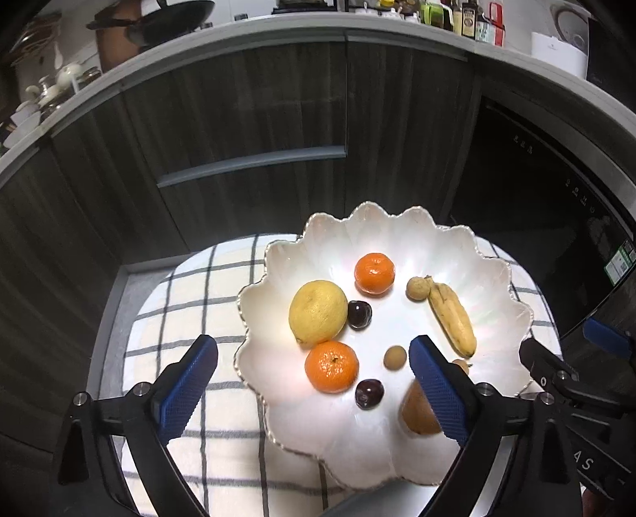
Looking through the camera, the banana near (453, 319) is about 23 centimeters away.
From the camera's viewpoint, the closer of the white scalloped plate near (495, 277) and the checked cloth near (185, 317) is the white scalloped plate.
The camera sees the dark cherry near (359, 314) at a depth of 24 centimeters.
